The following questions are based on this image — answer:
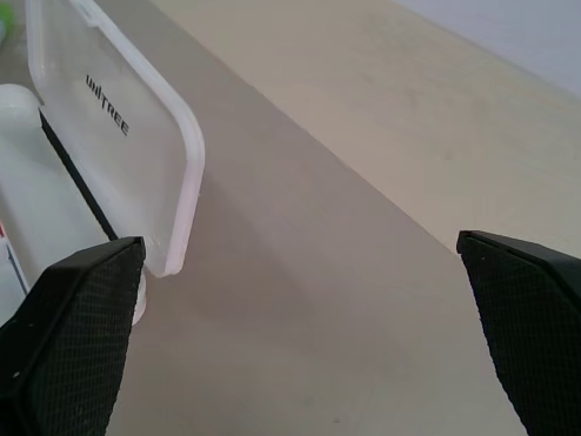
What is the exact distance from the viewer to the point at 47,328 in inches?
2.41

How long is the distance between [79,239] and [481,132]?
0.360 metres

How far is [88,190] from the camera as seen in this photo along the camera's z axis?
0.246 metres

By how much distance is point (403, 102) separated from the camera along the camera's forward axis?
1.469 feet

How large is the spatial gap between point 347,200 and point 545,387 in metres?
0.241

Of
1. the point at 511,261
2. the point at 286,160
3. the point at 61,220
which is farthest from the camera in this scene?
the point at 286,160

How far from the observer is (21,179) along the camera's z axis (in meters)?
0.251

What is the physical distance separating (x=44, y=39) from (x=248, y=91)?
18.3 cm

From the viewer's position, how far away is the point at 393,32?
0.599 metres

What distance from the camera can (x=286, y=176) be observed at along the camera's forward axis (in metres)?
0.318

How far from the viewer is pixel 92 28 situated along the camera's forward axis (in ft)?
0.635

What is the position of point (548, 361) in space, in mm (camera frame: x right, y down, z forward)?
(39, 22, 72)

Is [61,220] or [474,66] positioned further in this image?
[474,66]

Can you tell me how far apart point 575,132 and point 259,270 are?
0.405 meters

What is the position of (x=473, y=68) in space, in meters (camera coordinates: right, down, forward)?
(0.216, -0.177, 0.557)

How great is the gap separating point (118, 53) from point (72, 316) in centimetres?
14.3

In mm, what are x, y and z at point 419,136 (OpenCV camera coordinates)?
(110, -69, 401)

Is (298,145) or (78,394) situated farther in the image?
(298,145)

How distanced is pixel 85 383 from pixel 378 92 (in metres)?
0.430

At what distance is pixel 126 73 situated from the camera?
0.177 m

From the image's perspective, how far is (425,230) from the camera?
11.90 inches

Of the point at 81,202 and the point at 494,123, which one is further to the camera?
the point at 494,123

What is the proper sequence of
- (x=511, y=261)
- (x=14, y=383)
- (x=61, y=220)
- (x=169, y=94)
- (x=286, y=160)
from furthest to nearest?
1. (x=286, y=160)
2. (x=61, y=220)
3. (x=169, y=94)
4. (x=511, y=261)
5. (x=14, y=383)
